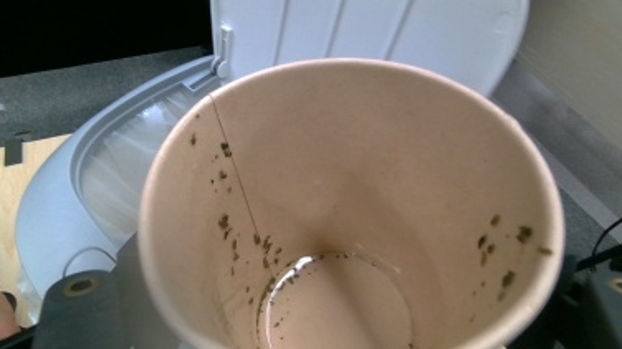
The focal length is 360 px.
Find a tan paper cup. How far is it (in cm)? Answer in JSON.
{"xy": [348, 210], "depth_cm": 15.0}
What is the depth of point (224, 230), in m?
0.11
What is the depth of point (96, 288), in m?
0.06
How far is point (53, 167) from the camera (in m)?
0.19
